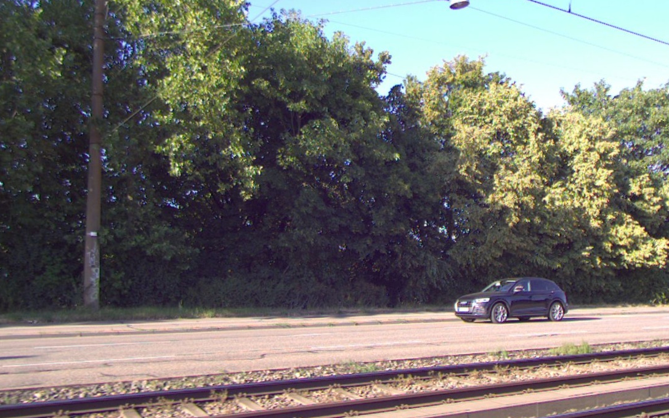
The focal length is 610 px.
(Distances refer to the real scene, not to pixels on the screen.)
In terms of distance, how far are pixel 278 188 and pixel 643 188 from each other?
21292 millimetres

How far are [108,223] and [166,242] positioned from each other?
2144mm

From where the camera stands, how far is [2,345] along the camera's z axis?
42.2ft

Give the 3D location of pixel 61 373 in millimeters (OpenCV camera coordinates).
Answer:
(-3993, 2320, 8733)

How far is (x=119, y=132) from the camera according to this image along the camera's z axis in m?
23.0

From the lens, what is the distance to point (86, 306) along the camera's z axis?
20.2 metres

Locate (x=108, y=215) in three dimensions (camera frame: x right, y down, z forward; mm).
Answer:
(-8090, 220, 21740)

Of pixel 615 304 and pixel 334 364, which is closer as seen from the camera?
pixel 334 364

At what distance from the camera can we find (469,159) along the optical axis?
28.5m

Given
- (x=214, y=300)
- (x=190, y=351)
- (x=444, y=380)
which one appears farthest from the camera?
(x=214, y=300)

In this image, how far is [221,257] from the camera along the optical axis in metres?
26.2

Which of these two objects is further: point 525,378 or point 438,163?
point 438,163

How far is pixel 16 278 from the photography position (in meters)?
21.7

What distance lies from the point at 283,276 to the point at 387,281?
20.9 feet

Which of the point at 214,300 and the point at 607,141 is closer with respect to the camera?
the point at 214,300

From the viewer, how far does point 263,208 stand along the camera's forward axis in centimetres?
3055

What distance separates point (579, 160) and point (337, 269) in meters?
15.1

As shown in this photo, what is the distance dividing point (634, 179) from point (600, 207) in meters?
3.35

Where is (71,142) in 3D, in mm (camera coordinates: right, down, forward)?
(-11490, -2770, 26792)

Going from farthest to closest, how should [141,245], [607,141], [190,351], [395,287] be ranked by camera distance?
[607,141] → [395,287] → [141,245] → [190,351]

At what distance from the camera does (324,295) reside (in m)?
26.0

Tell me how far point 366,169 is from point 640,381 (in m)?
18.1

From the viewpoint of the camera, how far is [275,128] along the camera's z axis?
26.2 m
